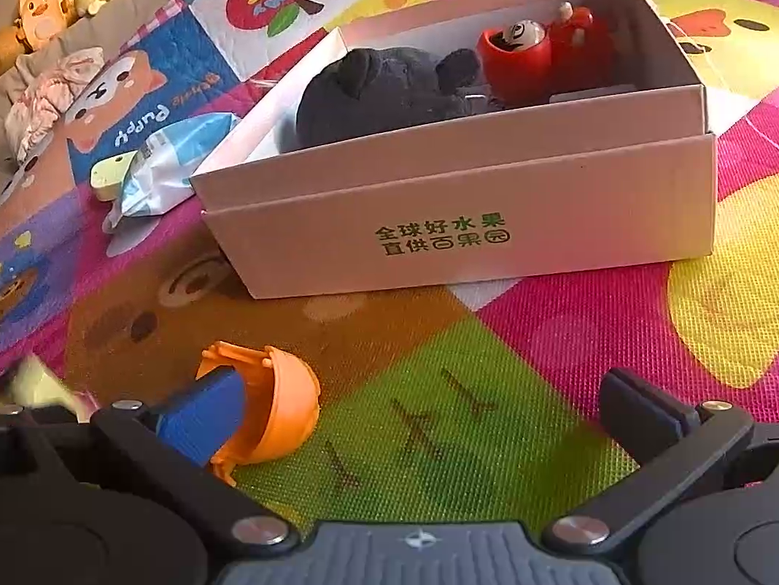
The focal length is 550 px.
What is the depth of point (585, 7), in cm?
30.4
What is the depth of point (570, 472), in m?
0.137
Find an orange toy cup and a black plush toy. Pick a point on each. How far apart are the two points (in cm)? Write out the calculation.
Orange toy cup: at (281, 415), depth ≈ 15.0 cm
Black plush toy: at (390, 89), depth ≈ 24.4 cm
Difference across the image ≈ 12.4 cm
Depth difference = 24.4 - 15.0 = 9.4 cm
Straight-line distance = sqrt(difference across the image^2 + depth difference^2) = sqrt(12.4^2 + 9.4^2) = 15.6 cm
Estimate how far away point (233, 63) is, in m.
0.510
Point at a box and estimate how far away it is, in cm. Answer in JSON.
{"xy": [605, 181], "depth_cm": 17.2}
